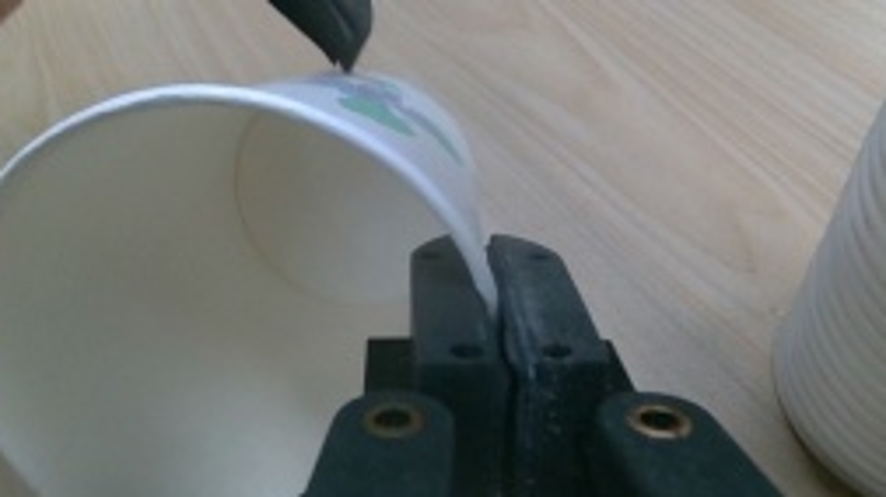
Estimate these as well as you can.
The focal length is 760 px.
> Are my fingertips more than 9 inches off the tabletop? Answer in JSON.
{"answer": false}
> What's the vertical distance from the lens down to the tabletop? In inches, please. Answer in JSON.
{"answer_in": 7.4}
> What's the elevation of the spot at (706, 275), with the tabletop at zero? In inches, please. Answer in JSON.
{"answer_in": 0.0}
